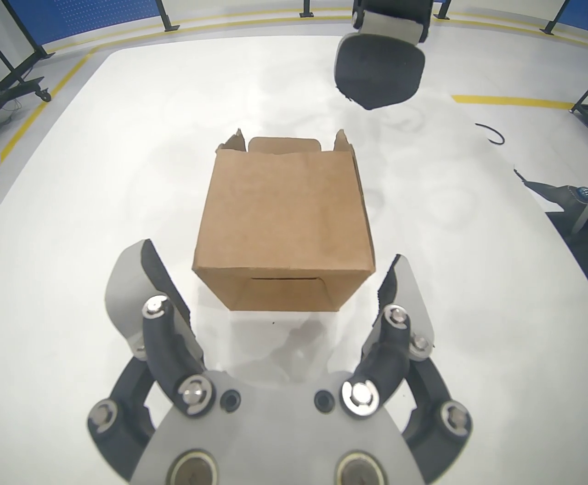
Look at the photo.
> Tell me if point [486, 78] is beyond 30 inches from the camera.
yes
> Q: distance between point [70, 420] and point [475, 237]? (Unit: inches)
About 13.5 inches.
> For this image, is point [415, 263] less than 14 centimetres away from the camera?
no
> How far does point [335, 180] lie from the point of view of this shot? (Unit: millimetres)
117 millimetres or so.
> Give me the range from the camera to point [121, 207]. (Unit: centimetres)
The camera is 21.2 centimetres from point [121, 207].
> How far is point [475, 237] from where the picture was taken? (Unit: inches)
That's 7.6 inches.
